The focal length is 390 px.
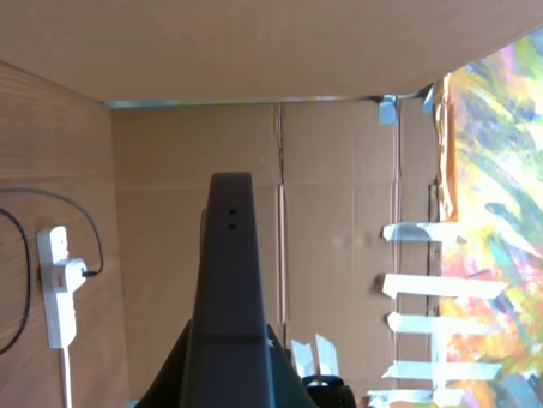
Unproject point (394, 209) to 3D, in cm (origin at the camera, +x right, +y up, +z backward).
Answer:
(31.9, -1.4, -104.8)

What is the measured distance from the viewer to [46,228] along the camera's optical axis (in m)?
0.631

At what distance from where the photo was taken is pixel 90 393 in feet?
2.578

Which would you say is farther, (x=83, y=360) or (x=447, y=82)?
(x=447, y=82)

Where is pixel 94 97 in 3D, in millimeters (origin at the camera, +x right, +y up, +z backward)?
(-402, 241, -846)

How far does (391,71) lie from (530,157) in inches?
21.83

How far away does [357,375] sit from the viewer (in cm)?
109.1

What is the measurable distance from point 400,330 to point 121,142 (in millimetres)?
899

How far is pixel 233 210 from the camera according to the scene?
0.363 feet

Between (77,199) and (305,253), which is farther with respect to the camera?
(305,253)

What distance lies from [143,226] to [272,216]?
0.345m

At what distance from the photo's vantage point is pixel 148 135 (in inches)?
38.90

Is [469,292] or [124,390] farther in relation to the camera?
[469,292]

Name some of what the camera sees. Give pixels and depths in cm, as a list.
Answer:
- cardboard wall (332, 165): 102.5 cm
- colourful poster (535, 201): 107.0 cm

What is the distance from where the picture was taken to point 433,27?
19.83 inches

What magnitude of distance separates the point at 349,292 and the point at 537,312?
508mm

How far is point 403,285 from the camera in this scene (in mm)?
1072

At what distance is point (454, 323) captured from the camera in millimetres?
1093
